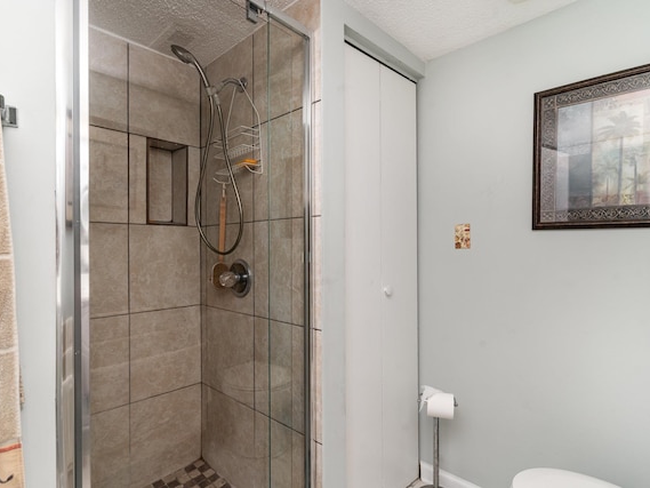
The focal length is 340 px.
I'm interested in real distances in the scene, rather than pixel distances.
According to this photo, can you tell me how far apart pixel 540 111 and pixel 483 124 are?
0.78 ft

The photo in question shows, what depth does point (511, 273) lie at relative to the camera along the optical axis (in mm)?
1581

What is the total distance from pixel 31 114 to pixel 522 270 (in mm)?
1798

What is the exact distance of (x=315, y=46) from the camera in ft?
4.32

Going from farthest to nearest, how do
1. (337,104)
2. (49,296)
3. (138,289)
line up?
(337,104) → (138,289) → (49,296)

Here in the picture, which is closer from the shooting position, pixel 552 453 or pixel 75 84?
pixel 75 84

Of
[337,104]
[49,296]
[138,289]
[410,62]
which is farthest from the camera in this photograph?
[410,62]

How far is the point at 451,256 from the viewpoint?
1760mm

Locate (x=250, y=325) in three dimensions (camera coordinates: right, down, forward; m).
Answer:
(-0.28, 0.31, 1.29)

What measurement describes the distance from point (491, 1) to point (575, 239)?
1.03 metres

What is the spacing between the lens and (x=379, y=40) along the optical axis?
5.08 feet

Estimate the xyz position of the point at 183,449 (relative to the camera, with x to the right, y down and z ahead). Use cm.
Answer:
(-51, 74, 124)

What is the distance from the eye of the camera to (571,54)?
1423mm

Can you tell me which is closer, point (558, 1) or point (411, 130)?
point (558, 1)

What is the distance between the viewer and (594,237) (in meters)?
1.37

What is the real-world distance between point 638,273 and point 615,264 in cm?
7

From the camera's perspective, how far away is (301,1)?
1.35m

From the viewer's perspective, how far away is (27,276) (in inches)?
31.3

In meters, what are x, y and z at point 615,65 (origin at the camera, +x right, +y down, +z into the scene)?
(1.12, -0.69, 1.33)

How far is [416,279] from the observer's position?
1.87 meters

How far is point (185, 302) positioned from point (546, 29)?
1.87 meters

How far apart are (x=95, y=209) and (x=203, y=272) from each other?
1.42 feet

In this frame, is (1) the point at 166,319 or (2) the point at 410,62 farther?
(2) the point at 410,62
